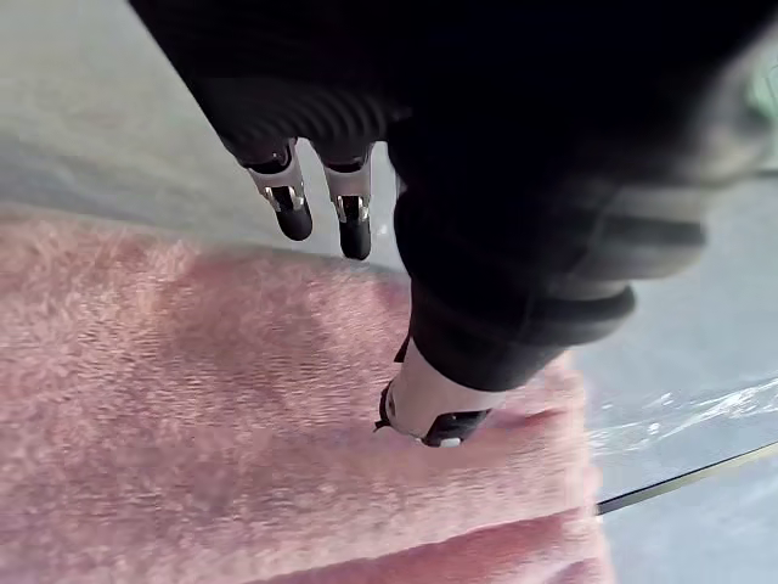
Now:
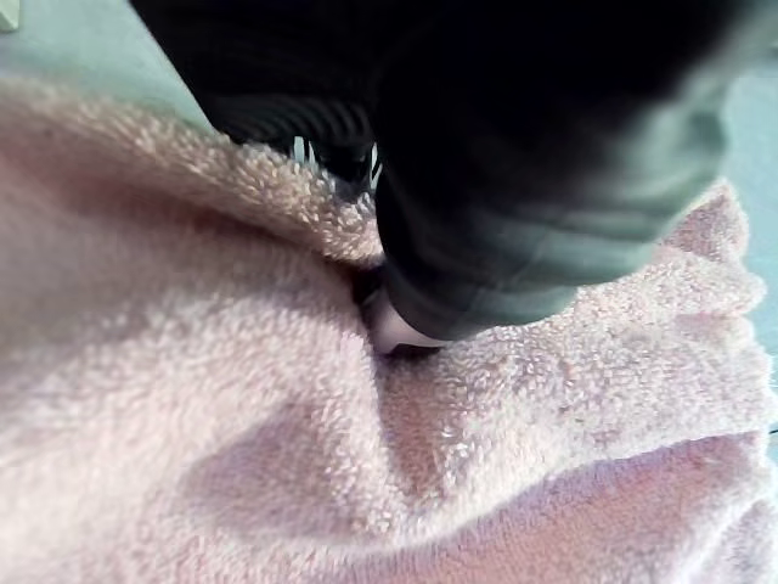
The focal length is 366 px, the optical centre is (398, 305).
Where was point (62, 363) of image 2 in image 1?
out of view
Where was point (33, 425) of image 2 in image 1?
out of view
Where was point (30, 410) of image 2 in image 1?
out of view
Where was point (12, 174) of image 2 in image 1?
out of view
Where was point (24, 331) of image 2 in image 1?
out of view
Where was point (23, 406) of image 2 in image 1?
out of view
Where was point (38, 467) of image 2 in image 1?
out of view
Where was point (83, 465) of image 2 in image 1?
out of view
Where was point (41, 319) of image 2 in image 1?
out of view
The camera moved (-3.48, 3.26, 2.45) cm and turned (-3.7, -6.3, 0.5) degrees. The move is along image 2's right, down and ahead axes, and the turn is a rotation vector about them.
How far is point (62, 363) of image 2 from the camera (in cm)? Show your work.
Same point in image 1: out of view, so can't triangulate
Estimated depth ≈ 9.8 cm
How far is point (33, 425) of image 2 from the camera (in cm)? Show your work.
Same point in image 1: out of view, so can't triangulate
Estimated depth ≈ 9.0 cm
